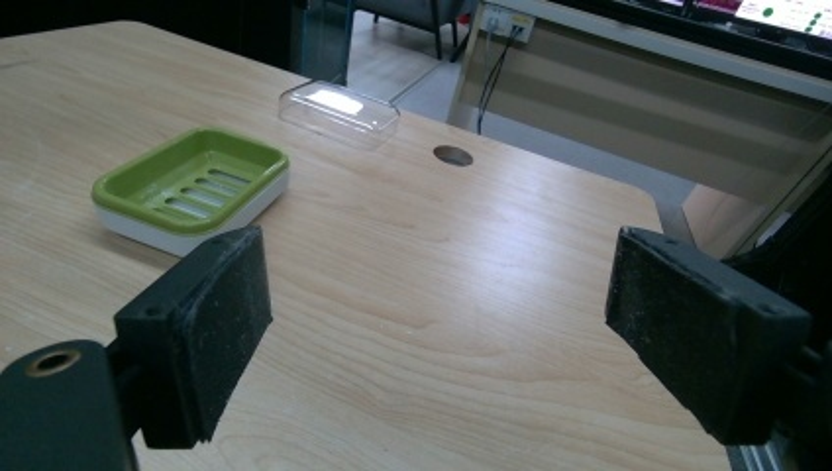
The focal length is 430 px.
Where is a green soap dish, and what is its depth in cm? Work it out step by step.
Pixel: (195, 189)
Opposite edges: (113, 230), (274, 149)
Size in pixels = √((274 − 113)² + (230 − 149)²) = 180 px
Real size ≈ 13.8 cm
Depth = focal length × real size / size in pixels = 430 × 13.8 / 180 = 33.0 cm
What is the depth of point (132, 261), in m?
0.29
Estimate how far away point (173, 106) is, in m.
0.47
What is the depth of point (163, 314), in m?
0.06
